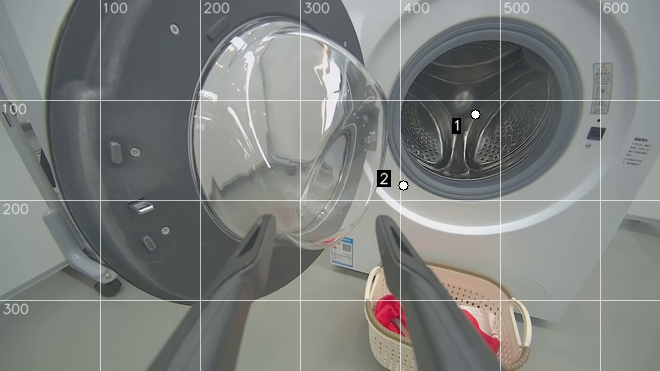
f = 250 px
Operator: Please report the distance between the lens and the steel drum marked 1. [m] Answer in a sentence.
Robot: The depth is 0.727 meters.
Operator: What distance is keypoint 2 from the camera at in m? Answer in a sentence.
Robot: It's roughly 0.576 meters from the lens.
